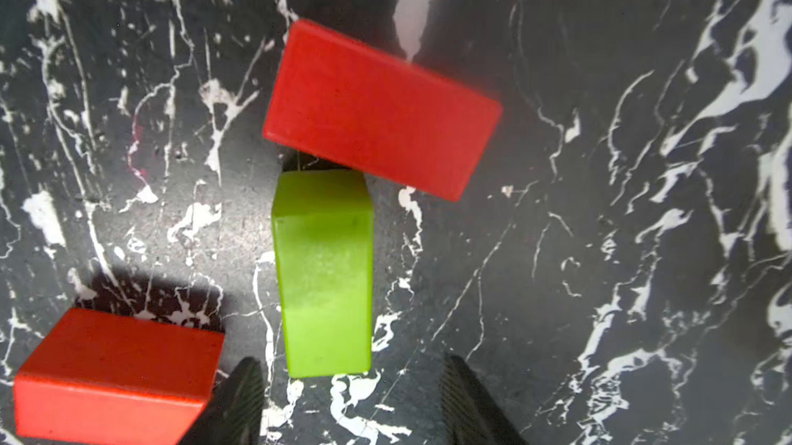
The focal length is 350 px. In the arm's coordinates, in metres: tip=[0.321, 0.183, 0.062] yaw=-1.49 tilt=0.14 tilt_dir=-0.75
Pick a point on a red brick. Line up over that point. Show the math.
Red brick: at (380, 112)
Going straight down, the gripper lands at: (353, 318)
Offset right in the picture ≈ 0.007 m
Offset up in the picture ≈ 0.063 m
Picture right, in the arm's axes = (cos(yaw), sin(yaw)) = (cos(-1.49), sin(-1.49)) = (0.081, -0.997)
Picture up, in the arm's axes = (-sin(yaw), cos(yaw)) = (0.997, 0.081)
Move = offset right × picture right + offset up × picture up = 0.007 × (0.081, -0.997) + 0.063 × (0.997, 0.081) = (0.063, -0.002) m
New position = tip + move = (0.321, 0.183) + (0.063, -0.002) = (0.384, 0.181) m
Length of the move = √(0.063² + (-0.002)²) = 0.063 m
Lined up to begin with (within 0.02 m)? 0.063 ≥ 0.02, so no
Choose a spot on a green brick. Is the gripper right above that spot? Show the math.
Green brick: at (326, 276)
Going straight down, the gripper lands at: (353, 318)
Offset right in the picture ≈ -0.008 m
Offset up in the picture ≈ 0.016 m
Picture right, in the arm's axes = (cos(yaw), sin(yaw)) = (cos(-1.49), sin(-1.49)) = (0.081, -0.997)
Picture up, in the arm's axes = (-sin(yaw), cos(yaw)) = (0.997, 0.081)
Move = offset right × picture right + offset up × picture up = -0.008 × (0.081, -0.997) + 0.016 × (0.997, 0.081) = (0.015, 0.009) m
New position = tip + move = (0.321, 0.183) + (0.015, 0.009) = (0.336, 0.192) m
Length of the move = √(0.015² + 0.009²) = 0.017 m
Lined up (within 0.02 m)? 0.017 < 0.02, so yes
